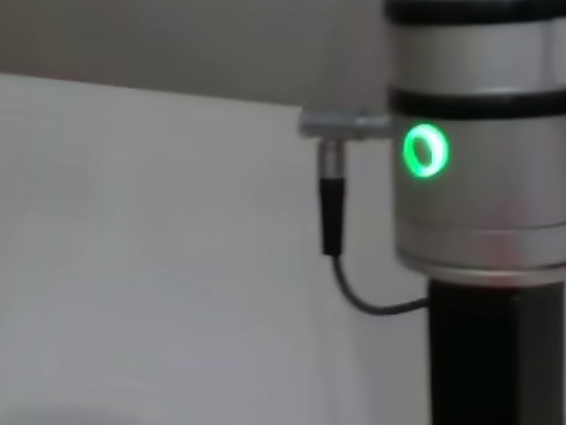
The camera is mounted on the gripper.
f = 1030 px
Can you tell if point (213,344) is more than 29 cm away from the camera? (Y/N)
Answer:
Y
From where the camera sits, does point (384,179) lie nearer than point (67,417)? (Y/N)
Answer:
N
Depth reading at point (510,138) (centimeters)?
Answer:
29 cm
